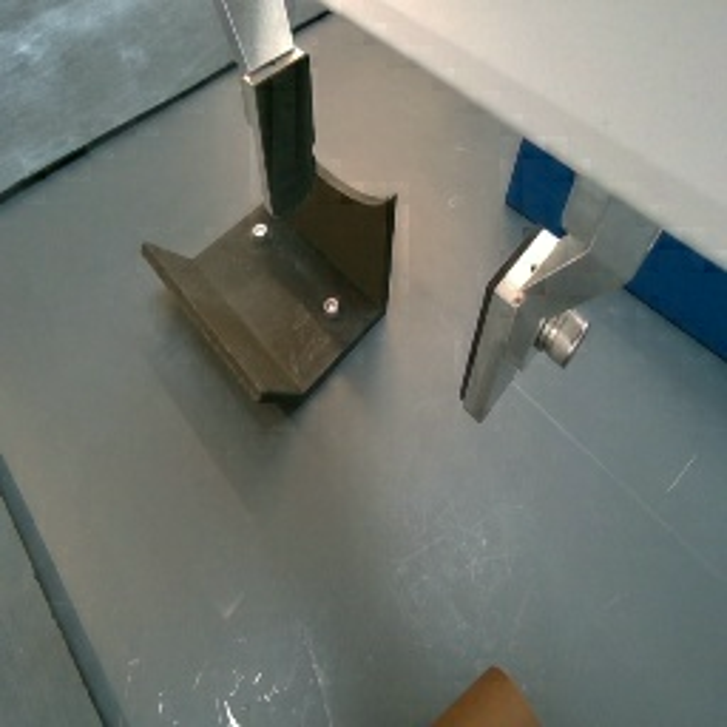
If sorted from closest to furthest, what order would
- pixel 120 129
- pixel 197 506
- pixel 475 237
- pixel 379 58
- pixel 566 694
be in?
pixel 566 694 < pixel 197 506 < pixel 475 237 < pixel 120 129 < pixel 379 58

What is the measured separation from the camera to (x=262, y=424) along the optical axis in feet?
0.873

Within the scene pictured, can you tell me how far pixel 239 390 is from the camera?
0.276 m

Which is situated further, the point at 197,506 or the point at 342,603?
the point at 197,506

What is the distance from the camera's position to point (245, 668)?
0.687 ft

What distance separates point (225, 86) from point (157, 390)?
25.8 cm

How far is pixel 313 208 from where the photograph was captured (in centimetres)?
29.9

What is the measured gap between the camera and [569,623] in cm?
22.0

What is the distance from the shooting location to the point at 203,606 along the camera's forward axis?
0.726 ft

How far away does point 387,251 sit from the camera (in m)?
0.268

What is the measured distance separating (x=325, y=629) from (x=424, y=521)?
2.64 inches

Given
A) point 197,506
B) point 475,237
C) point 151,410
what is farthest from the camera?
point 475,237

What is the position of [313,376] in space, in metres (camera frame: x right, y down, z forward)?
(-0.026, 0.006, 0.273)

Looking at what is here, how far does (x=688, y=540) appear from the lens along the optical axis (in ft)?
0.782

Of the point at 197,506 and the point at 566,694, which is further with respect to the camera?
the point at 197,506

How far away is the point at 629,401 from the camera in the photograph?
0.276 metres

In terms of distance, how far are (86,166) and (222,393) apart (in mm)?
221

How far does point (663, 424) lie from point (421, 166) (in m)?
0.229

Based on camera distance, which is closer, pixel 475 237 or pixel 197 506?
pixel 197 506

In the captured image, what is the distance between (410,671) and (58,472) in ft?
0.690

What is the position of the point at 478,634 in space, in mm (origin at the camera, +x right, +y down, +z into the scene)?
(61, 100, 217)

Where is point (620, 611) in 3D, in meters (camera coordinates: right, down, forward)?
(0.134, 0.094, 0.222)

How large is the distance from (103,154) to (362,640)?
0.360 m
